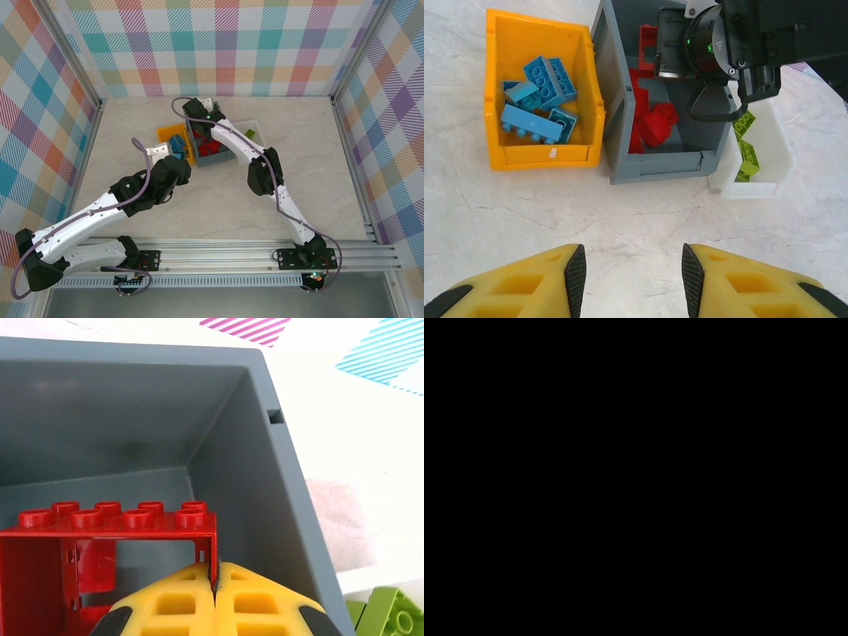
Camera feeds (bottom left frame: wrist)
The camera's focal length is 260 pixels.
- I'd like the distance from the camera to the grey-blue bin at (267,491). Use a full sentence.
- The picture puts the grey-blue bin at (267,491) at a depth of 0.112 m.
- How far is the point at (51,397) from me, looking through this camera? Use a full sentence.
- By my estimate, the point at (51,397) is 0.106 m from the camera.
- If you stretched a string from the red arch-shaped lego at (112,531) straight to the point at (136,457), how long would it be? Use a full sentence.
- Measured point to point, the red arch-shaped lego at (112,531) and the point at (136,457) are 0.101 m apart.
